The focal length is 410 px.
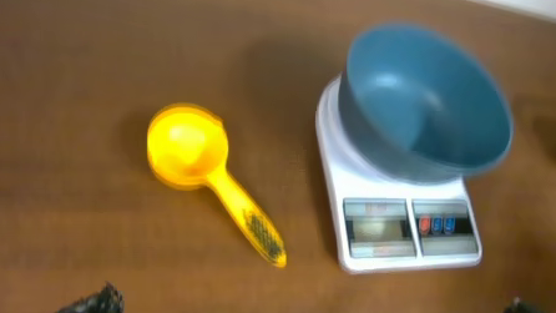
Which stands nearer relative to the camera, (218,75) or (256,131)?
(256,131)

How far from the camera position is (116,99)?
385mm

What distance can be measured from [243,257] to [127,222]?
0.308 feet

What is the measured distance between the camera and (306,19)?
0.528m

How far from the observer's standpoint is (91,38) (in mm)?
417

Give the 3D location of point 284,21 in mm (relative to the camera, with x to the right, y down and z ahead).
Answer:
(10, -167, 514)

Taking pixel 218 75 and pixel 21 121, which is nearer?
pixel 21 121

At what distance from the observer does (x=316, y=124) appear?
43.2cm

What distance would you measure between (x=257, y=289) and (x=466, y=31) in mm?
540

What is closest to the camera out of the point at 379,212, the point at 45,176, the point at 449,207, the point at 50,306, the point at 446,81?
the point at 50,306

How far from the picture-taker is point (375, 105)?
412 mm

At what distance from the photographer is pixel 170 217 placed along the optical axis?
334mm

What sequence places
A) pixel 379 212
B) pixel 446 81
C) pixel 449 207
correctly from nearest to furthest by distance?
pixel 379 212 → pixel 449 207 → pixel 446 81

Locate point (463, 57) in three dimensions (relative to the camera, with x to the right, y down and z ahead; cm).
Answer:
(18.8, -10.0, 39.8)

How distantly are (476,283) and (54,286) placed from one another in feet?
1.179

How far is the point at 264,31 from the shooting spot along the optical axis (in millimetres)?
493

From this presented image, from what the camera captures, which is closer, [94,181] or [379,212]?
[94,181]

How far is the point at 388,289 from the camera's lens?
0.347 meters

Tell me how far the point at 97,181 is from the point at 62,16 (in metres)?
0.191

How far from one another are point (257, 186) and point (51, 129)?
0.176m

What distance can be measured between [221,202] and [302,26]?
0.895 ft

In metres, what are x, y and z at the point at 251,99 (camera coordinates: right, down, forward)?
(-0.026, -0.059, 0.428)

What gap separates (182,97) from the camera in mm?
405
